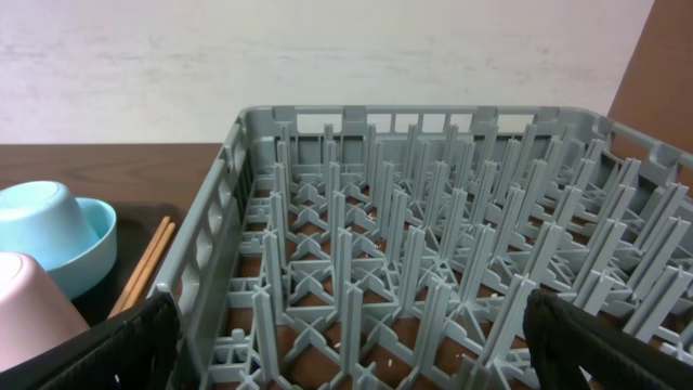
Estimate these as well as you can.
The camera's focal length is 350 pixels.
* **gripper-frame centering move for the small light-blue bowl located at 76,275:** 8.7 inches to the left, 4.3 inches down
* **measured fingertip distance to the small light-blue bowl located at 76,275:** 11.5 inches
